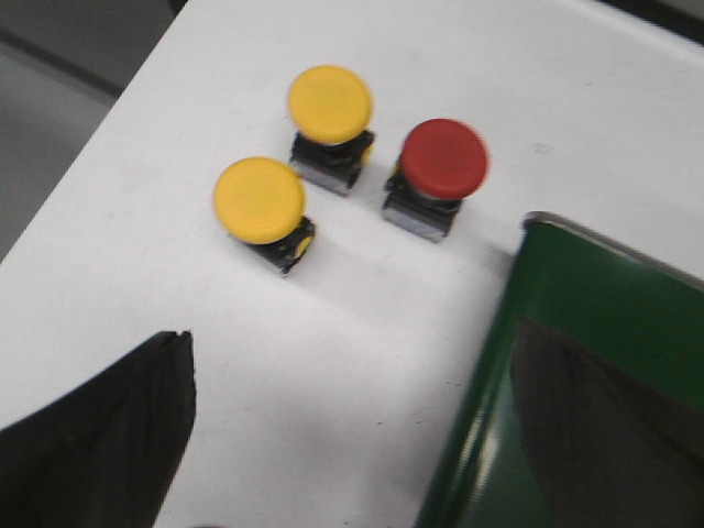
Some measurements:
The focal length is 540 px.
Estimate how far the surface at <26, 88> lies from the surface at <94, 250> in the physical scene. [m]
roughly 1.046 m
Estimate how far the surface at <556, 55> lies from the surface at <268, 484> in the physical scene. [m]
roughly 0.294 m
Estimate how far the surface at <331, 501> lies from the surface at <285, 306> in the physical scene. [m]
roughly 0.097 m
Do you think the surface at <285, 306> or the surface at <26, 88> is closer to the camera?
That's the surface at <285, 306>.
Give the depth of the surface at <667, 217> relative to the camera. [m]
Roughly 0.308 m.
